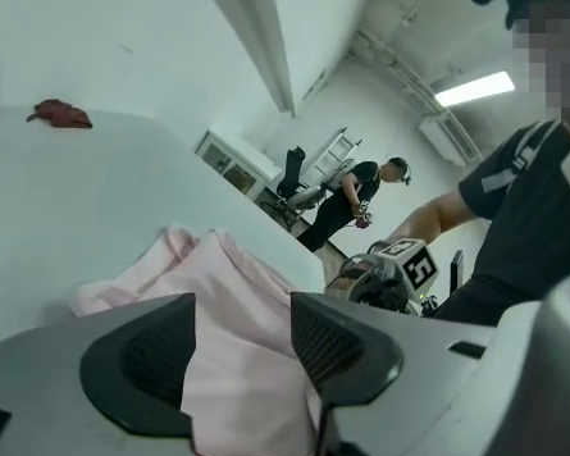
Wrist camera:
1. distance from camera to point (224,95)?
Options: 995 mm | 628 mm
995 mm
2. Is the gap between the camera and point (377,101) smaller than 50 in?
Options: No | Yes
No
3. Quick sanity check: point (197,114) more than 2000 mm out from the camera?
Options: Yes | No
No
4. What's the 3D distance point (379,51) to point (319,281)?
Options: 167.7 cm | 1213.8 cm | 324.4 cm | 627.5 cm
324.4 cm
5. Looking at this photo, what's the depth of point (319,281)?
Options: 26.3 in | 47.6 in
26.3 in
